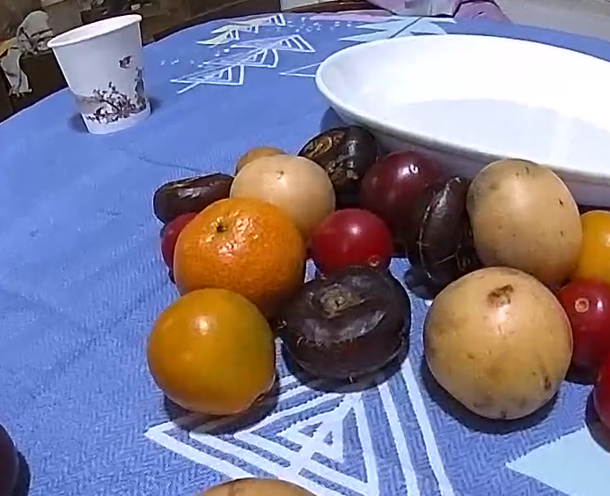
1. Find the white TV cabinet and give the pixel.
I'd need a view that shows the white TV cabinet, and this one doesn't.
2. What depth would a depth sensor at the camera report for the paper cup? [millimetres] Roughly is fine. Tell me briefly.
It's 370 mm away.
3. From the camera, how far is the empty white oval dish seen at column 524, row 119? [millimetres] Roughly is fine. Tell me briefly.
I'd say 328 mm.
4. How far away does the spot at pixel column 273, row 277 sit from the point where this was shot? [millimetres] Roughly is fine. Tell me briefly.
It's roughly 175 mm from the lens.
